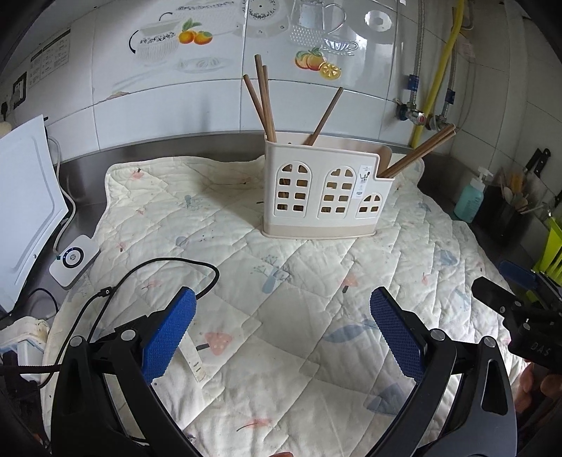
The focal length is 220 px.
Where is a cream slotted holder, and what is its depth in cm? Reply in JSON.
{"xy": [325, 189], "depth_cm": 27.9}
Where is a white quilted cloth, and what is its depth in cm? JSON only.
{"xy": [305, 377], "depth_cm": 16.7}
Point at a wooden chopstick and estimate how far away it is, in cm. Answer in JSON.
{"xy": [313, 137], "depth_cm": 28.7}
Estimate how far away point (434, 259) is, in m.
0.305
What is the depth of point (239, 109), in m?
0.371
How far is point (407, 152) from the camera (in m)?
0.475
